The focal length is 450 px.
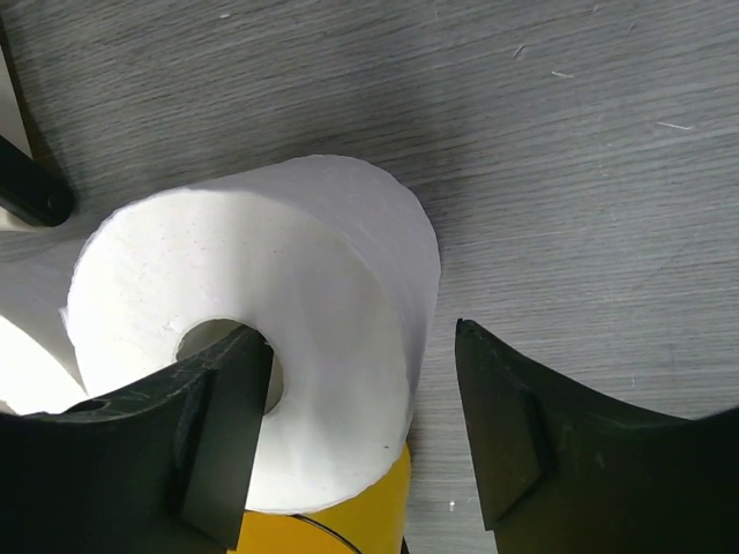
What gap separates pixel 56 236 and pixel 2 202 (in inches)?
1.82

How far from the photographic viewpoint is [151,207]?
4.60 inches

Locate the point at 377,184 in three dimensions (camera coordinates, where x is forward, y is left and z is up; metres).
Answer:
(0.174, -0.002, 0.035)

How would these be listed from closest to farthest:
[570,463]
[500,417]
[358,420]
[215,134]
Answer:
[570,463] < [500,417] < [358,420] < [215,134]

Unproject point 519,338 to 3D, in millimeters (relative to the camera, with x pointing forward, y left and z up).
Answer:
(218, -71, -30)

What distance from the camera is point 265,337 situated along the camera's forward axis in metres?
0.122

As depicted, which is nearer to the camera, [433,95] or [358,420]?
[358,420]

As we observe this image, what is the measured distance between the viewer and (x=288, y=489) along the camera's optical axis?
142mm

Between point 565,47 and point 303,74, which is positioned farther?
point 303,74

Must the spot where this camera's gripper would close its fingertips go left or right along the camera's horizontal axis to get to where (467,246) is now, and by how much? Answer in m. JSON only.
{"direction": "right", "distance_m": 0.047}

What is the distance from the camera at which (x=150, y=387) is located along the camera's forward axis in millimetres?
86

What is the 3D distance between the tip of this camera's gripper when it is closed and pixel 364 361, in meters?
0.031

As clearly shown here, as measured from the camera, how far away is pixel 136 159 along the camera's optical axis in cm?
23.0

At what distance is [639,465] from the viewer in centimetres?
5.0

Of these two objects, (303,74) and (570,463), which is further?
(303,74)

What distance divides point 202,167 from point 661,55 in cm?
20.1

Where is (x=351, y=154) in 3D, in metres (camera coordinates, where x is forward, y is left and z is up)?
(0.204, 0.009, 0.055)

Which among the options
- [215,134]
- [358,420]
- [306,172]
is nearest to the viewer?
[358,420]

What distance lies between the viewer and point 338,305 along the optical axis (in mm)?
115

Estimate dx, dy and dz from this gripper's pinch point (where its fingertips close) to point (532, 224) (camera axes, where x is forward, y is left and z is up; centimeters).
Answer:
(4.8, -7.4, 4.1)

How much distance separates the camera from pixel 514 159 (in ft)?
0.623

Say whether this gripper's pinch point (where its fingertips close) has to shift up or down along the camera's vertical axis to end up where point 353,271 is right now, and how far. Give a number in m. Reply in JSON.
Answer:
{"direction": "up", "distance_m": 0.019}

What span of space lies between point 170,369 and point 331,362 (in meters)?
0.041

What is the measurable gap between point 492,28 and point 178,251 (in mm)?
144

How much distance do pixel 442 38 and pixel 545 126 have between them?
54 mm

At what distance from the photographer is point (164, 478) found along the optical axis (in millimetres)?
73

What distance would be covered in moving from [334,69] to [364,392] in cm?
14.0
